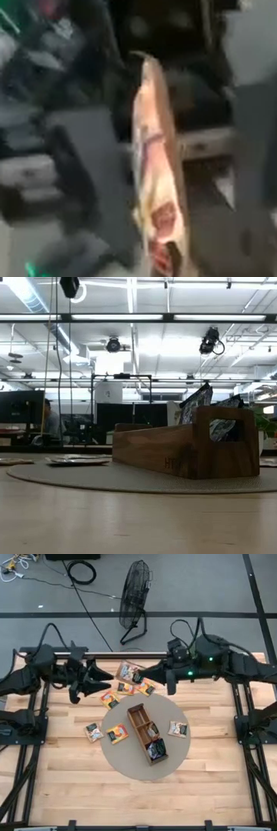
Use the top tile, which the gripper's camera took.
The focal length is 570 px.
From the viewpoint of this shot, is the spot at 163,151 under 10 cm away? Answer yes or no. No
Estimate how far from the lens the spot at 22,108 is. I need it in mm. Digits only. 261
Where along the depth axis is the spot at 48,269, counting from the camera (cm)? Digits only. 96.7
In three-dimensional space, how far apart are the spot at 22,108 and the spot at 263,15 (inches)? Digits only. 34.8
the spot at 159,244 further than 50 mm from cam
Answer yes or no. Yes
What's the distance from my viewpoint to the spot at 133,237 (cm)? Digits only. 19.7
